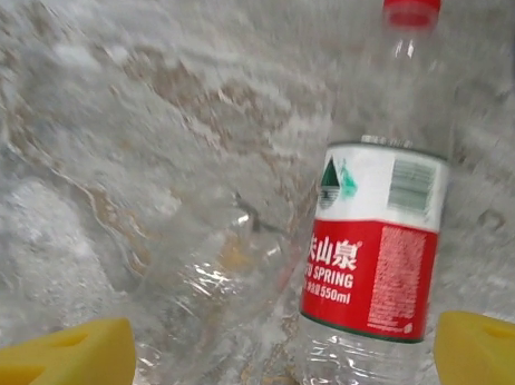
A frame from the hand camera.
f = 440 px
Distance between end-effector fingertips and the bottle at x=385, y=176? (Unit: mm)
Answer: 130
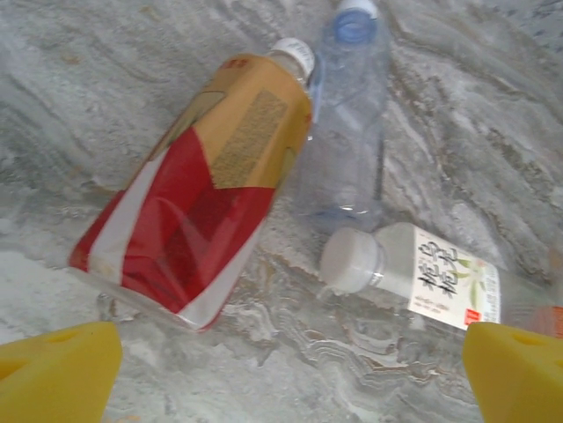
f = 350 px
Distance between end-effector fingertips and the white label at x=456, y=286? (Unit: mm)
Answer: 176
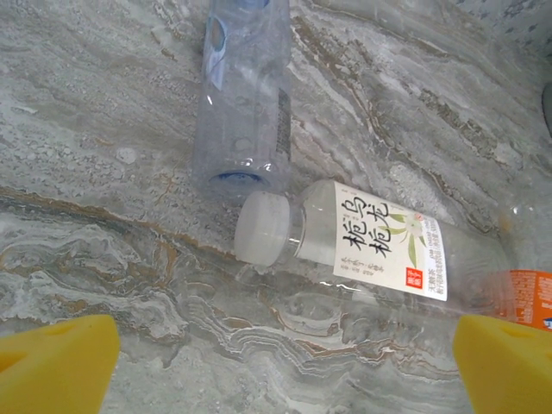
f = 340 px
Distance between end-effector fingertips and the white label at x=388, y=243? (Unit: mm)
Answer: 119
